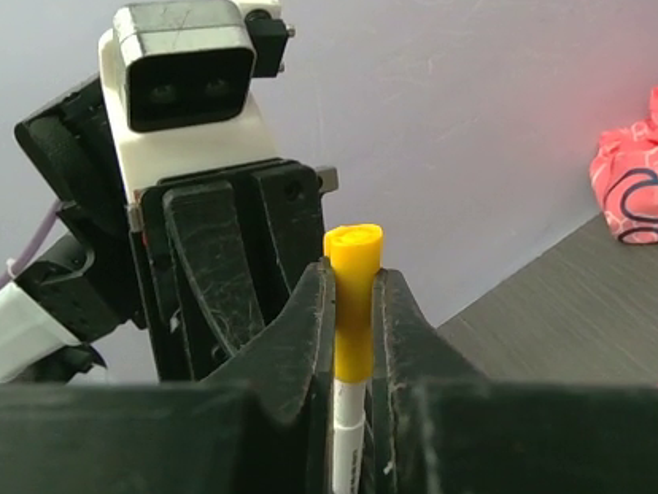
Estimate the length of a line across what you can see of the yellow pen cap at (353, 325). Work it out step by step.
True size ≈ 3.8 cm
Edge pixels: (353, 226), (353, 382)
Size in the image = 382 - 226 = 156 px
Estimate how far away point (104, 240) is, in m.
0.317
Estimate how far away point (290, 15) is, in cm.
65.9
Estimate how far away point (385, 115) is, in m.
0.719
